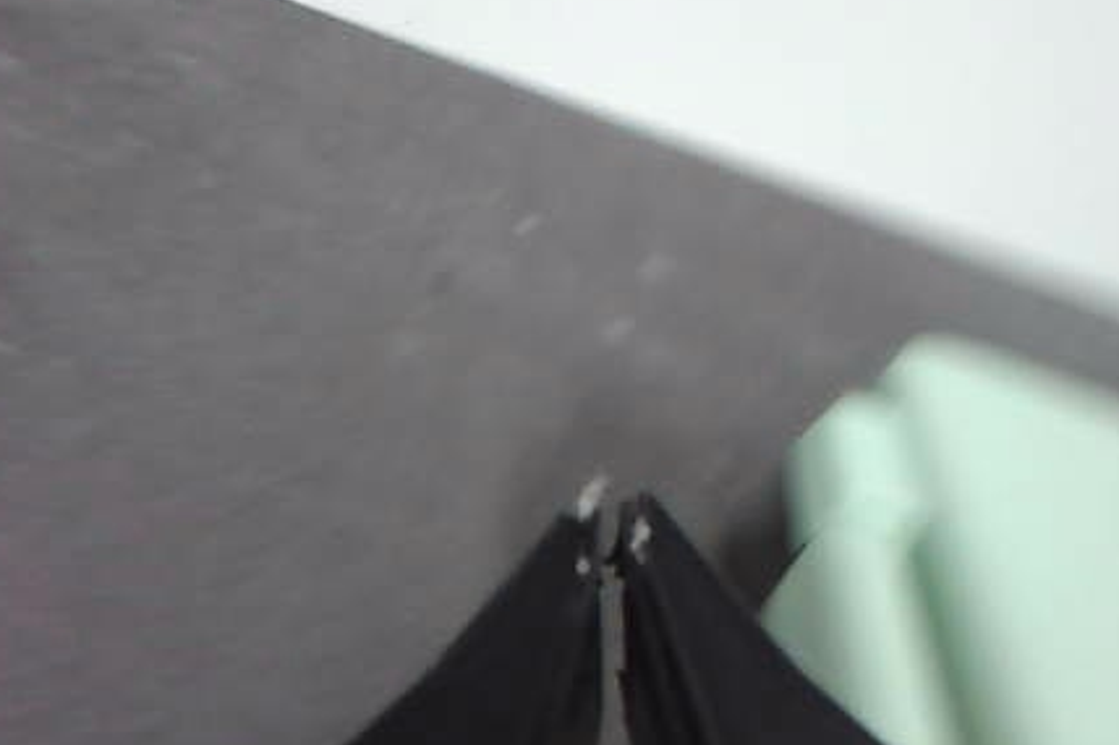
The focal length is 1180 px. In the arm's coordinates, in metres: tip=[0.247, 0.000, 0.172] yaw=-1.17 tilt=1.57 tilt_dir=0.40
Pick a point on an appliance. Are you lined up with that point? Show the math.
Appliance: pixel (1065, 628)
Where the gripper would land, going straight down: below the image
Offset right in the image ≈ 0.122 m
Offset up in the image ≈ 0.105 m
Image right, in the arm's axes = (cos(yaw), sin(yaw)) = (cos(-1.17), sin(-1.17)) = (0.390, -0.921)
Image up, in the arm's axes = (-sin(yaw), cos(yaw)) = (0.921, 0.390)
Move = offset right * image right + offset up * image up = 0.122 * (0.390, -0.921) + 0.105 * (0.921, 0.390) = (0.144, -0.071) m
Goal = tip + move = (0.247, 0.000) + (0.144, -0.071) = (0.391, -0.071) m
Distance to move = sqrt(0.144^2 + (-0.071)^2) = 0.161 m
Lined up (within 0.02 m)? 0.161 >= 0.02, so no
